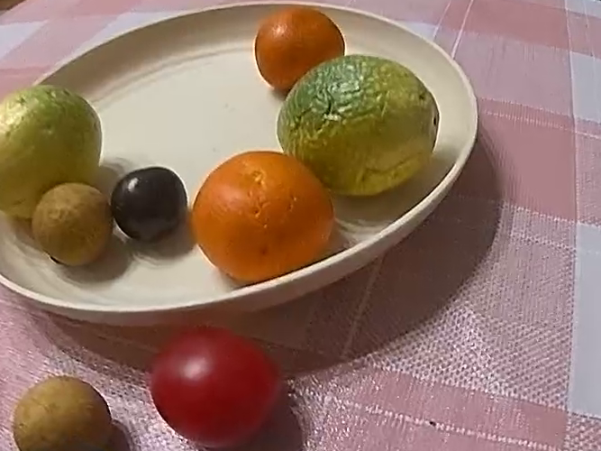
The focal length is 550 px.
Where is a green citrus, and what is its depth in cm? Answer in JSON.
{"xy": [358, 124], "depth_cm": 15.8}
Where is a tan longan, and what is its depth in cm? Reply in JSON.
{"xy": [61, 423], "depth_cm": 12.0}
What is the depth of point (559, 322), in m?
0.163
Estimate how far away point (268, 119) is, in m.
0.226
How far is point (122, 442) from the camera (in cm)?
14.0
